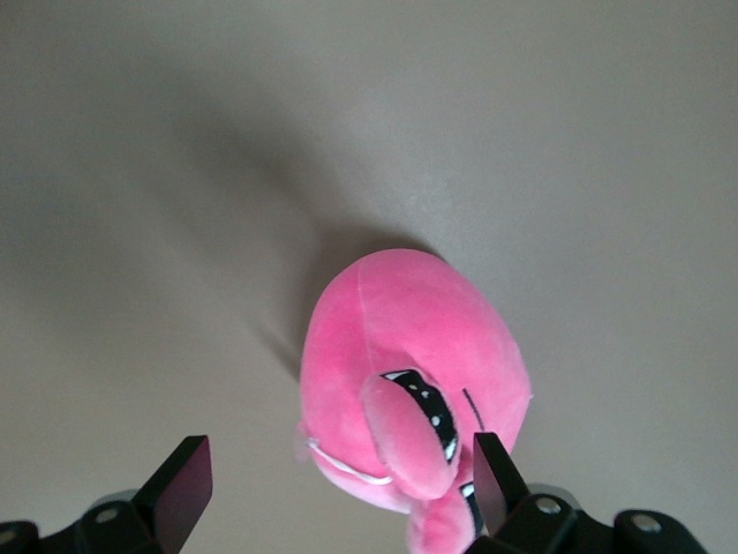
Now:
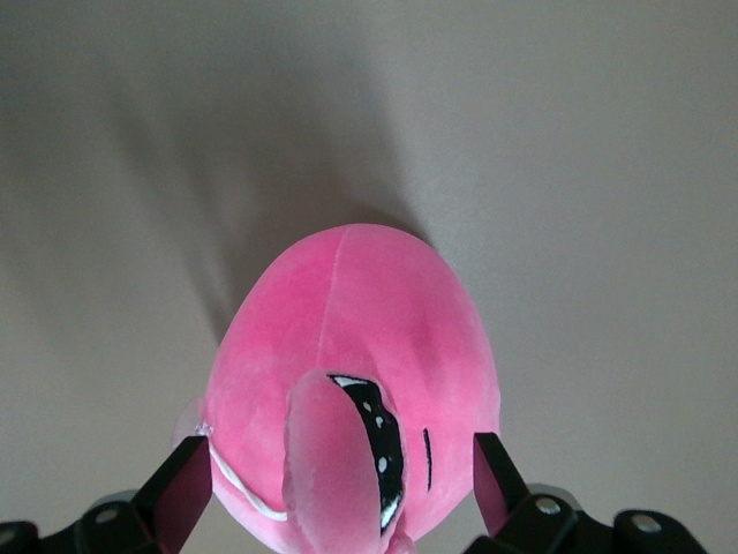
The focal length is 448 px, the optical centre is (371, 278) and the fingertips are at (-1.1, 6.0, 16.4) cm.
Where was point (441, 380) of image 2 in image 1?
[463, 351]
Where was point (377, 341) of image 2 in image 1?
[408, 340]
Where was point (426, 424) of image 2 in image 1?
[462, 385]
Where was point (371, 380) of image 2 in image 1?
[412, 368]
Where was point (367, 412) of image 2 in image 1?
[414, 390]
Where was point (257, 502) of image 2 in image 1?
[366, 477]
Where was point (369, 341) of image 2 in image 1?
[402, 342]
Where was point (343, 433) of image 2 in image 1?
[401, 408]
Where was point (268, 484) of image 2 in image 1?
[368, 462]
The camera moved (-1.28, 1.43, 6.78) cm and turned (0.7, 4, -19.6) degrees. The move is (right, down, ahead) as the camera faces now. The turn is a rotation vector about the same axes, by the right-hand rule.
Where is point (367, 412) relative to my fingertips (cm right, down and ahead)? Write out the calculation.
Same point in image 1: (414, 390)
Lens distortion: small
Corrected for the turn = (414, 390) rotated by (-0.7, -4, 19.6) degrees = (342, 398)
Disparity in x = 342 - 367 = -25 px
Pixels from centre = 342 - 371 = -29 px
Depth = (focal length · move right - pixels from centre · move ahead) / disparity = (448 · (-1.28) - (-29) · 6.78) / (-25) = (-573.44 - (-196.62)) / (-25) = -376.82 / (-25) = 15.1 cm
Right of the camera = (x - centre x) · depth / focal length = (367 - 371) · 15.1 / 448 = -0.1 cm
Down from the camera = (y - centre y) · depth / focal length = (412 - 278) · 15.1 / 448 = 4.5 cm
Offset = (right, down, depth) - fingertips = (-0.1, 4.5, 15.1) - (-1.1, 6.0, 16.4) = (1.0, -1.5, -1.3) cm
Is that point where the fingertips would close? maybe
